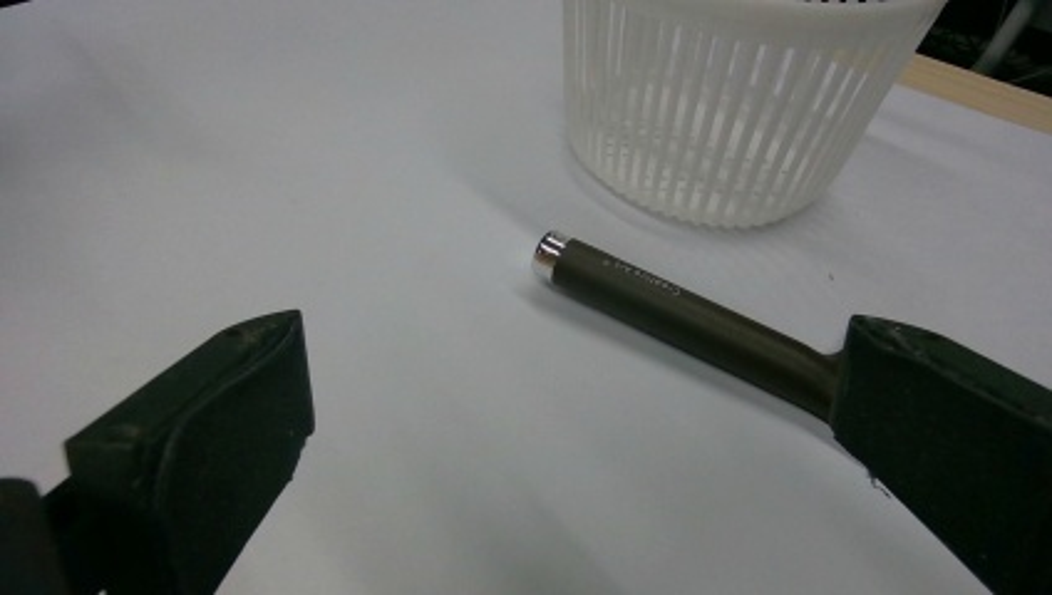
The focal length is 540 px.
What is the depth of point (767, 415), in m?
0.175
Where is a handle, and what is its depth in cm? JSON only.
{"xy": [671, 308], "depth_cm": 18.1}
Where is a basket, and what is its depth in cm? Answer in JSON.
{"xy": [730, 112], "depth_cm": 18.0}
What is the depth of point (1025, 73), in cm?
133.0
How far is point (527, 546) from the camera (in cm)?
15.0
